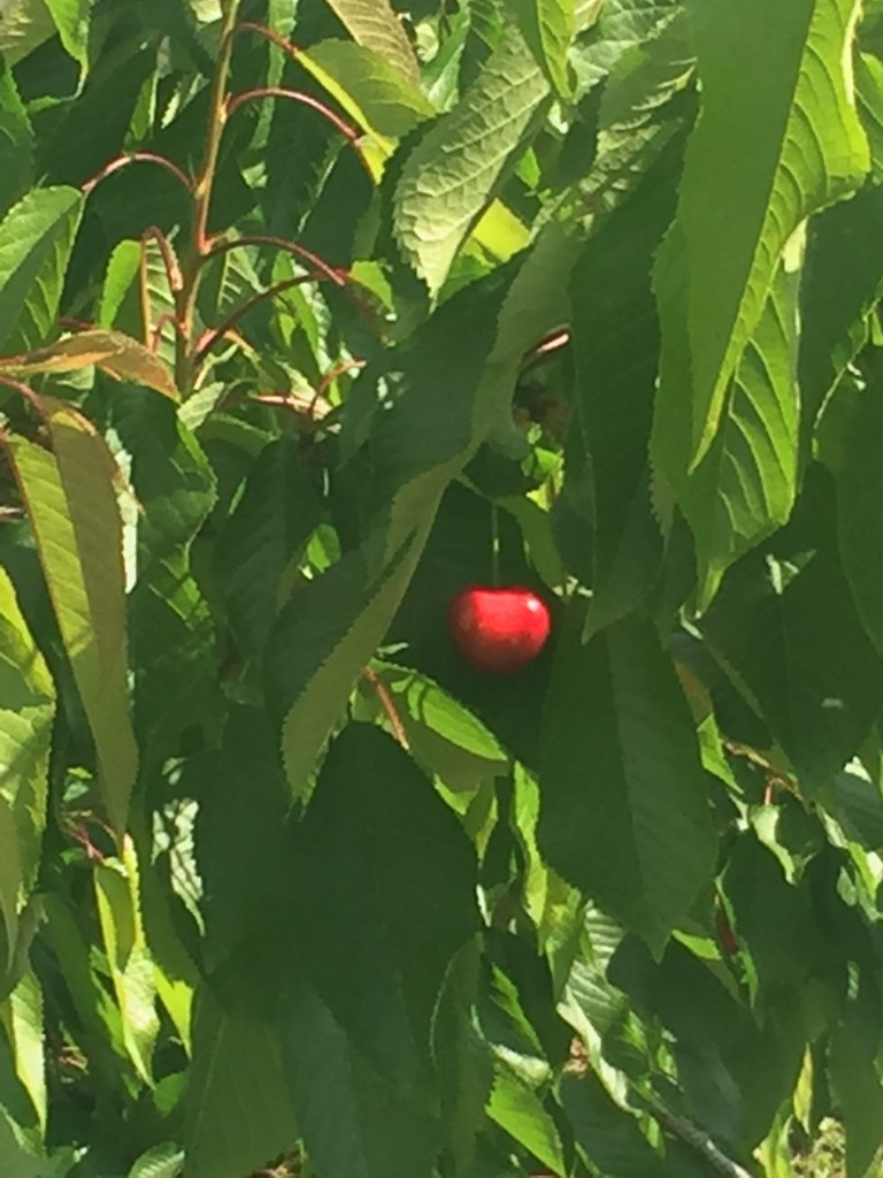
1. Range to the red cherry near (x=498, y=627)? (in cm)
60.9
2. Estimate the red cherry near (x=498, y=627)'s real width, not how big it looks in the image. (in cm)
2.4
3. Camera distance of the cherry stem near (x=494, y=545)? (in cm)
64.7
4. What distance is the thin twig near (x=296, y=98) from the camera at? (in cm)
75.5
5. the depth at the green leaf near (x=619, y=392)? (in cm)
51.8
